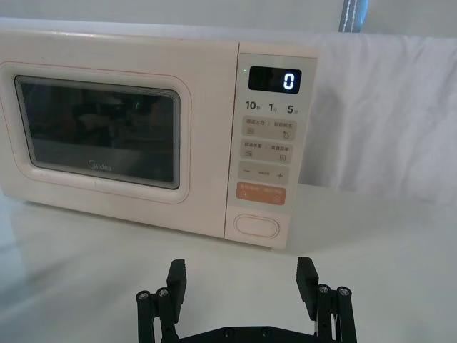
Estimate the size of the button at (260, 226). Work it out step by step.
Actual span ~ 5.6 cm
Opposite edges: (234, 222), (278, 229)
Span in the image = sqrt((278 - 234)**2 + (229 - 222)**2) = 45 px
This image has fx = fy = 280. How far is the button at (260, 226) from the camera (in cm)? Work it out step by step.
Distance from the camera = focal length * actual span / span in the image = 280 * 5.6 / 45 = 34.8 cm
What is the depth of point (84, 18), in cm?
73.5
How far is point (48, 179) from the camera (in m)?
0.40
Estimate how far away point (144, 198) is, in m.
0.37
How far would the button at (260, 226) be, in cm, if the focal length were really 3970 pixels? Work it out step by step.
Distance from the camera = focal length * actual span / span in the image = 3970 * 5.6 / 45 = 494.0 cm
